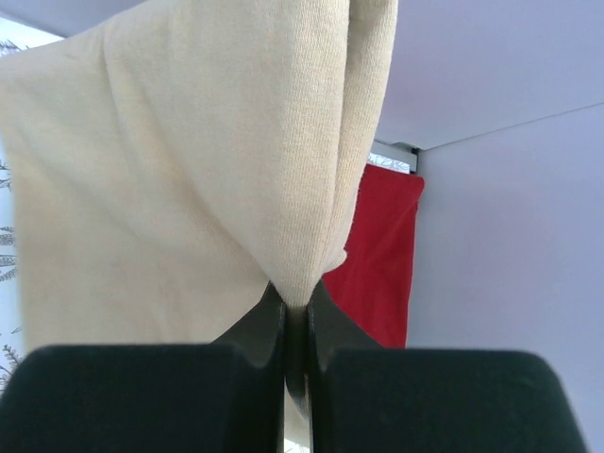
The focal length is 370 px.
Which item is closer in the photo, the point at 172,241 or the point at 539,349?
the point at 172,241

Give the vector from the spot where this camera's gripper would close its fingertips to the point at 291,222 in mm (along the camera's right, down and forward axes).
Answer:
(-2, -22, -41)

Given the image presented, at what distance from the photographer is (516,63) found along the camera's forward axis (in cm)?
26.2

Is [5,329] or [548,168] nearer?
[5,329]

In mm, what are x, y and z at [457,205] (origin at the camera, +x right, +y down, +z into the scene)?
(174, -29, 416)

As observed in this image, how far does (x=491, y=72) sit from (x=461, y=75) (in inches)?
0.83

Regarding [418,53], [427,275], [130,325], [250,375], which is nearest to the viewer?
[250,375]

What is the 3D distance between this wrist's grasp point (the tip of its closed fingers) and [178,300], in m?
0.079

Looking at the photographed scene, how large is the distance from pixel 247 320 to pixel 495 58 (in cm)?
26.6

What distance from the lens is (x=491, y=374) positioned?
0.106 feet

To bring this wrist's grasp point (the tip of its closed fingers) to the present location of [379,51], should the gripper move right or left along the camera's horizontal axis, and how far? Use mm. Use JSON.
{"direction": "right", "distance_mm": 24}

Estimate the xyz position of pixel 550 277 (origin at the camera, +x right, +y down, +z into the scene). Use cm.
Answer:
(22.2, 4.2, 32.8)

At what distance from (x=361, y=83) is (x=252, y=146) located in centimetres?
4.0

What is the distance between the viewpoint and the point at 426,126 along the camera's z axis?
15.32 inches

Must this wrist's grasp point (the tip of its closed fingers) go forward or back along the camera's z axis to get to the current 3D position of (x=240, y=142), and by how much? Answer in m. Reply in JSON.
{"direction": "back", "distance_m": 0.021}

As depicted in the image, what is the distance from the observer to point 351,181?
11.4cm

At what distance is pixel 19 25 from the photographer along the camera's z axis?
0.797 feet

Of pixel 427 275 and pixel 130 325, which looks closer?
pixel 130 325

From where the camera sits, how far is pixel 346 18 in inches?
4.02

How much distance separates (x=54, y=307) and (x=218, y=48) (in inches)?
7.67

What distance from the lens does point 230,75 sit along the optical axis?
12.6 centimetres

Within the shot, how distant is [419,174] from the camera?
0.464m

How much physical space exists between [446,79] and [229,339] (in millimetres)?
289

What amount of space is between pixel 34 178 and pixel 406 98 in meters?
0.290

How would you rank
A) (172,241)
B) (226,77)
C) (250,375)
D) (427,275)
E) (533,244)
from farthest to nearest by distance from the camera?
(427,275)
(533,244)
(172,241)
(226,77)
(250,375)

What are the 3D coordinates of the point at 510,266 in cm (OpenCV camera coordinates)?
(20.3, 3.5, 36.0)

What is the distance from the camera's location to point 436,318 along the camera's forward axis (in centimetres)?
42.4
